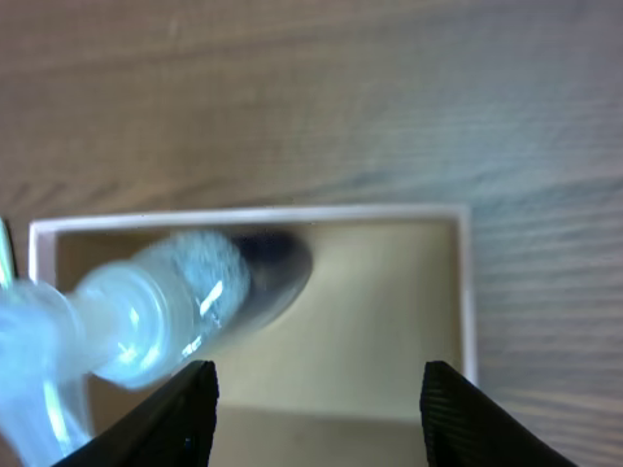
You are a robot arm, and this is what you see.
Between the point at [13, 369] and the point at [531, 257], the one that lies farther from the camera is the point at [531, 257].
Relative to the camera, the point at [55, 208] sits at a depth of 12.4 inches.
Comparing how far the point at [297, 132] and the point at [565, 184] are from the camera, the farther is the point at [297, 132].
